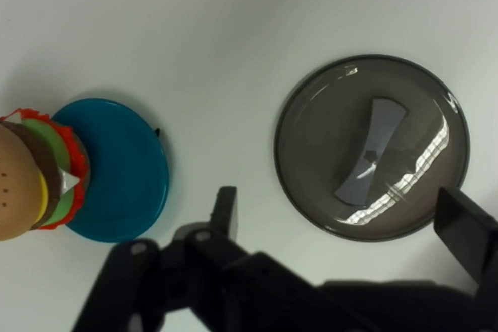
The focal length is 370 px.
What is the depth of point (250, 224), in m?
0.249
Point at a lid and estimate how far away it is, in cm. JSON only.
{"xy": [372, 139], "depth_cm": 22.1}
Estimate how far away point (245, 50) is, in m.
0.231
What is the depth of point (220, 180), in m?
0.248
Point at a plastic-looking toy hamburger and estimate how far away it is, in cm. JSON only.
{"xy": [14, 174], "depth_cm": 19.5}
